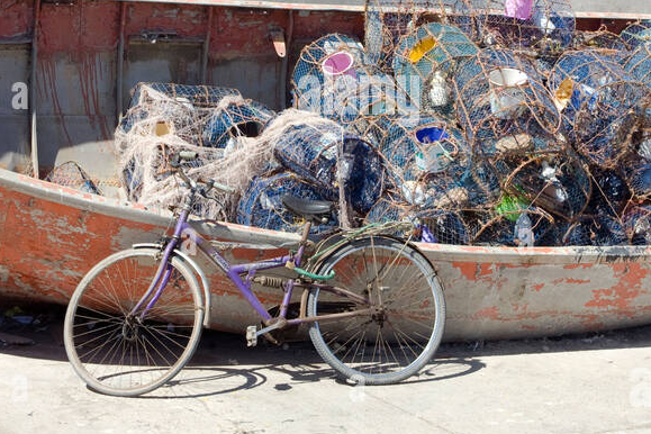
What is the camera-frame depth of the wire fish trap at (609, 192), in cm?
761.7
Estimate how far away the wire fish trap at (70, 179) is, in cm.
791.0
